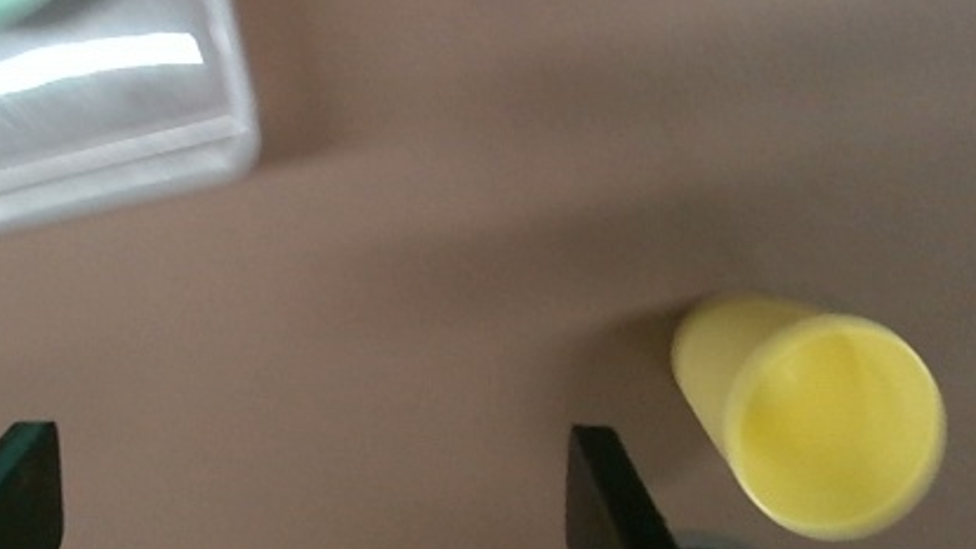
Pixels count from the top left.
### After a horizontal flip (left swapped with right), which half of the image would the part of the tub seen at (208, 69) be in, right or left?
Options: left | right
right

### Poking the tub seen at (208, 69) so it moves away from the image's vertical centre line: right or left side?
Options: right | left
right

